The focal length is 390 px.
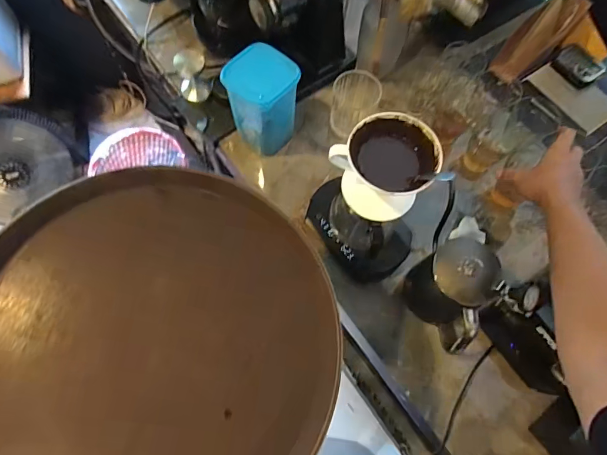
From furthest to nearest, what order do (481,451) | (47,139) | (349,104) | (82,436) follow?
(47,139) → (349,104) → (481,451) → (82,436)

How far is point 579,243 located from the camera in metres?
0.394

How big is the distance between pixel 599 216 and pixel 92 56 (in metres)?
1.942

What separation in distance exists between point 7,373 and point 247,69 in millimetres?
470

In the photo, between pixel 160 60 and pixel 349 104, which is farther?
pixel 160 60

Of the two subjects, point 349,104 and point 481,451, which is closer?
point 481,451

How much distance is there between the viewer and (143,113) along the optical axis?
1.869 m

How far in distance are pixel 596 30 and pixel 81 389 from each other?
3.221 feet

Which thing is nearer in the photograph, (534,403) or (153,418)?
(153,418)

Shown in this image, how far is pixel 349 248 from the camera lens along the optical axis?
24.66 inches

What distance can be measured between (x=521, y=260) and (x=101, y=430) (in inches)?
25.20

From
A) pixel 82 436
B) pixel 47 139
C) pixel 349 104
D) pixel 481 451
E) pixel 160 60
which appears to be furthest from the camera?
pixel 47 139

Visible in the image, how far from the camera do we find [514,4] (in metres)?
0.842

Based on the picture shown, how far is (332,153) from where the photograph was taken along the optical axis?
49.0 centimetres

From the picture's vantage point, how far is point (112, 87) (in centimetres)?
185.4

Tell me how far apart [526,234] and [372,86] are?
39.0 cm

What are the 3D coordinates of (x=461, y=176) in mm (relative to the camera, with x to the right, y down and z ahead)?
(297, -96, 743)

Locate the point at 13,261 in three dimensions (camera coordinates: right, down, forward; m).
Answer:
(-0.274, 0.032, 0.373)

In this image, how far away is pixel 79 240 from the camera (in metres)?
0.384

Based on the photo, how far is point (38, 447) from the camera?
333 millimetres

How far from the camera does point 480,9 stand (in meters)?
0.733

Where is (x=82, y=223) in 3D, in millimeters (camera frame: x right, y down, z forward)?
(-217, -4, 388)

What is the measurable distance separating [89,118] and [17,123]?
439mm
